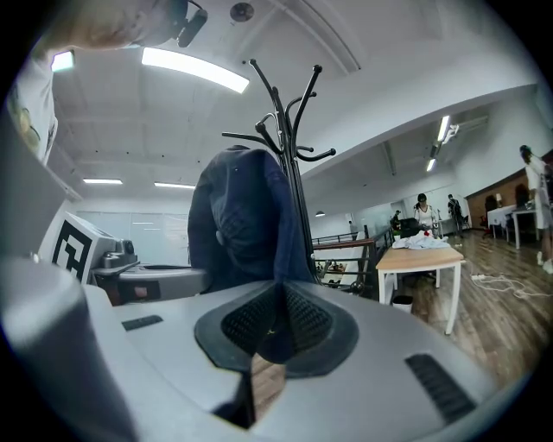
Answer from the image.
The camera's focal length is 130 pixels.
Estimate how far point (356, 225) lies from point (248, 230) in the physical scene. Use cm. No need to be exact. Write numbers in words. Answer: seven hundred four centimetres
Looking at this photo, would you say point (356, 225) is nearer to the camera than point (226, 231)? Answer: no
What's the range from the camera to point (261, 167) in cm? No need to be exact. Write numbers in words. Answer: twelve centimetres
